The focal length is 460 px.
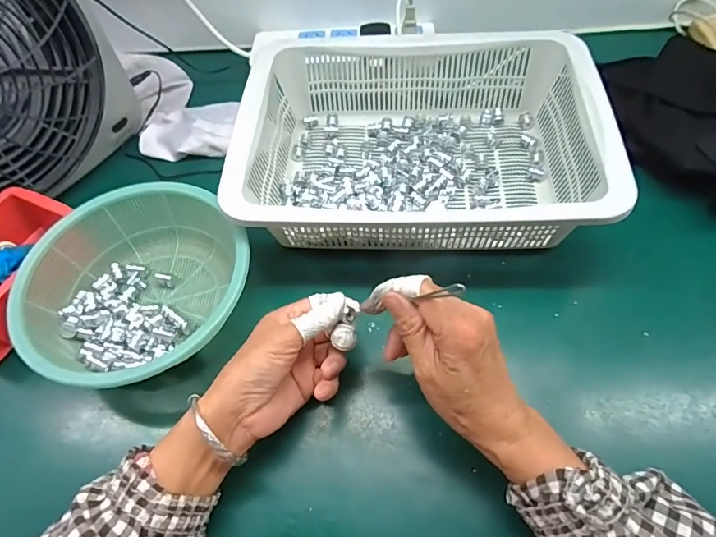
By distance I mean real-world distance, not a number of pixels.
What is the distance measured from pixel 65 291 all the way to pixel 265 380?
0.768 ft

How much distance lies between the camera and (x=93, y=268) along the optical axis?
43.5 cm

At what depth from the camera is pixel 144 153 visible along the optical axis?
1.741 ft

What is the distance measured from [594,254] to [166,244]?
415mm

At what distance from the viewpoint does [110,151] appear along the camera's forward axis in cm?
53.8

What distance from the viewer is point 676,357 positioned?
364 millimetres

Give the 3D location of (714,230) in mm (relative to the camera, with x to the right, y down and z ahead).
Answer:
(340, -36, 434)

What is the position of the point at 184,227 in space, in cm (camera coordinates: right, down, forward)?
(-17.4, -4.1, 45.6)

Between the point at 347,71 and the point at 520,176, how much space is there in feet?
0.79

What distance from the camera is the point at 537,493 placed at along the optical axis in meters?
0.27

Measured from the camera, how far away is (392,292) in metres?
0.28

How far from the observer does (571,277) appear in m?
0.41

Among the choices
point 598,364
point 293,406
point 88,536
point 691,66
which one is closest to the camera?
point 88,536

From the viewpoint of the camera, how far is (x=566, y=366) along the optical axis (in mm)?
374

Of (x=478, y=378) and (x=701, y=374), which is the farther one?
(x=701, y=374)

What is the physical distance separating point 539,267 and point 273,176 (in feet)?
0.89

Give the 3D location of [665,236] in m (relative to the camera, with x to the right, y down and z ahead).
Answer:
(0.291, -0.031, 0.431)

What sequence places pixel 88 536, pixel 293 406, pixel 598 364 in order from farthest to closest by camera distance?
pixel 598 364 > pixel 293 406 > pixel 88 536

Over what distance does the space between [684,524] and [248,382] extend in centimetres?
27.3

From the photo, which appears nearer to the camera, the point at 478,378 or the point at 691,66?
the point at 478,378

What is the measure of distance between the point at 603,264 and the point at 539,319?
86 millimetres

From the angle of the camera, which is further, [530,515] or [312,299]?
[312,299]

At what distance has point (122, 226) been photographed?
1.441 feet
